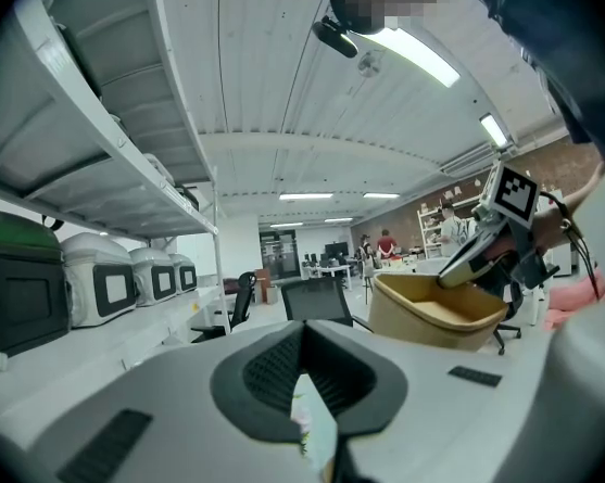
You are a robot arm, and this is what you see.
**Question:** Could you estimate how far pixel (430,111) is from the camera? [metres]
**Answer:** 1.60

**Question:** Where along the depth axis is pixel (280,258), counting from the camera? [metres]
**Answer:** 5.07

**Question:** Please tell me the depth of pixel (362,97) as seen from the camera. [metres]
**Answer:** 1.51

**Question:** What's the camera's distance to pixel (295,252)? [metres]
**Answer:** 5.25

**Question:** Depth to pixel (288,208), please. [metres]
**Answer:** 5.10

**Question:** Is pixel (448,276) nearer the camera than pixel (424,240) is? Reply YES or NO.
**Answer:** YES

